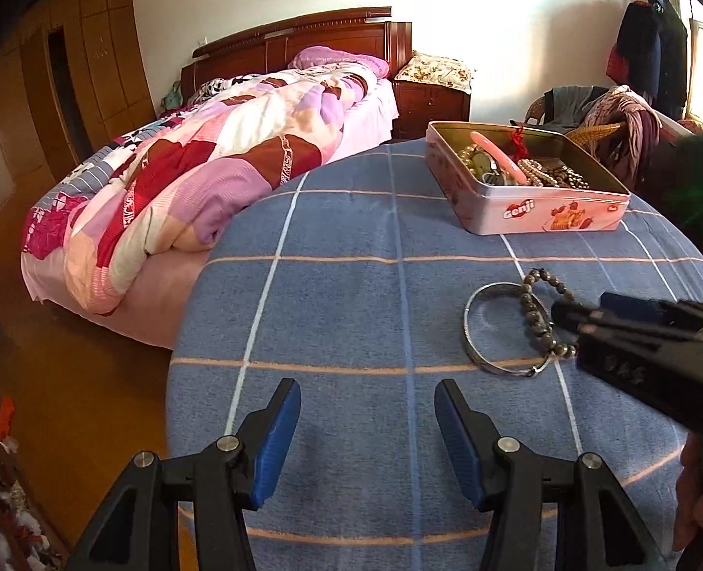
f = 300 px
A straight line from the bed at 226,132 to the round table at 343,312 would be 740 millimeters long.
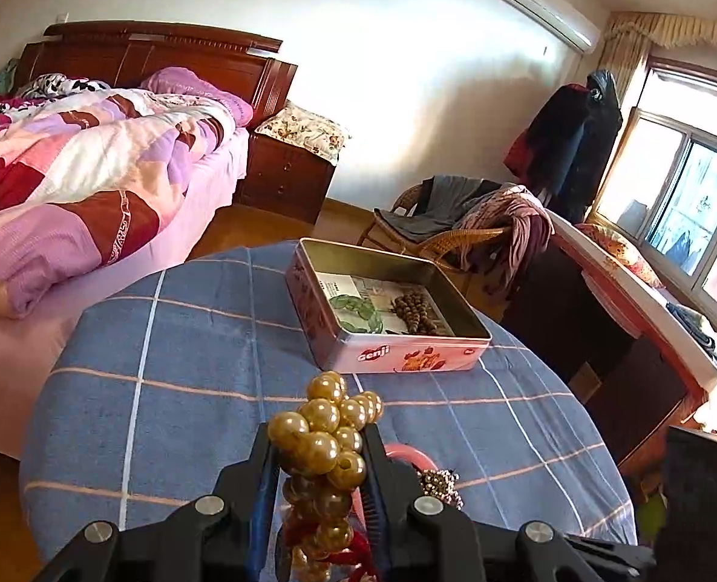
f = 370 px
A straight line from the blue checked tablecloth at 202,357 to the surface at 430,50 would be 2621 millimeters long.
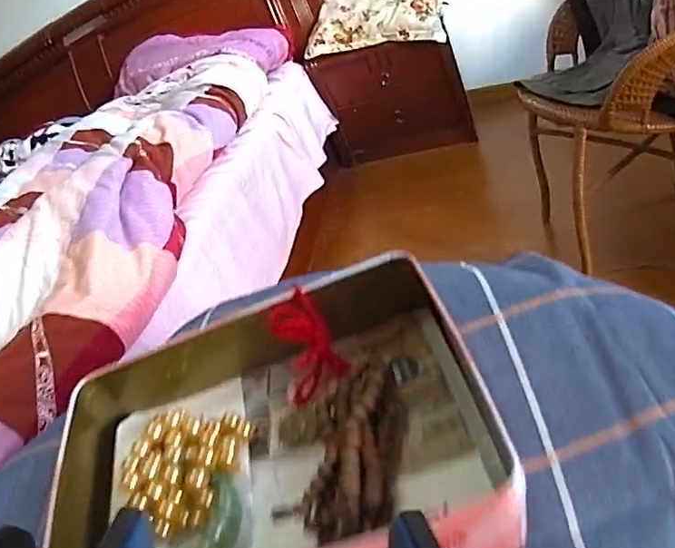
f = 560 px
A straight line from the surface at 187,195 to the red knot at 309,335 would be 871 millimeters long.
